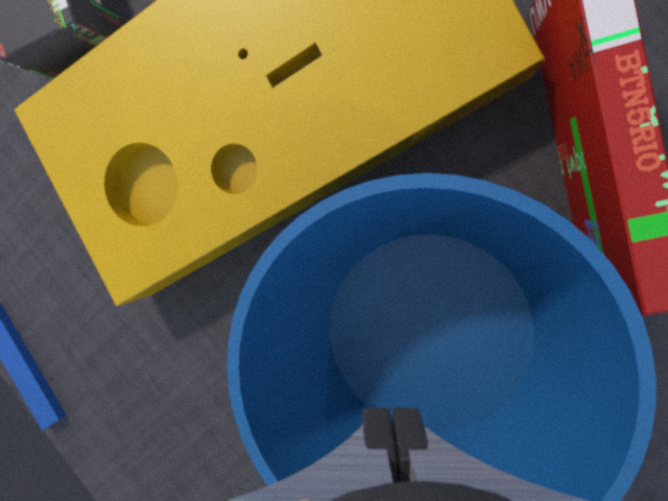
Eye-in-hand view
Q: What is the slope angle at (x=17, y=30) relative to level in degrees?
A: 0°
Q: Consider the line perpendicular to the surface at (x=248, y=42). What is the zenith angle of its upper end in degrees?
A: 0°
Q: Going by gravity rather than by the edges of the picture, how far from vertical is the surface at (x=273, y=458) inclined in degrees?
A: 4°
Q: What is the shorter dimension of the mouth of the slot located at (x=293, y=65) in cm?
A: 0.6cm
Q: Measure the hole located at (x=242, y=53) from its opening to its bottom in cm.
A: 0.8cm
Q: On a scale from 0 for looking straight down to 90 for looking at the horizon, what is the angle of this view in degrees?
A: 14°
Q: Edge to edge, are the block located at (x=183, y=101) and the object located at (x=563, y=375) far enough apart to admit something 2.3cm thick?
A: no
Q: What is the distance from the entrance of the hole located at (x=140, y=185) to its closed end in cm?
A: 1.1cm
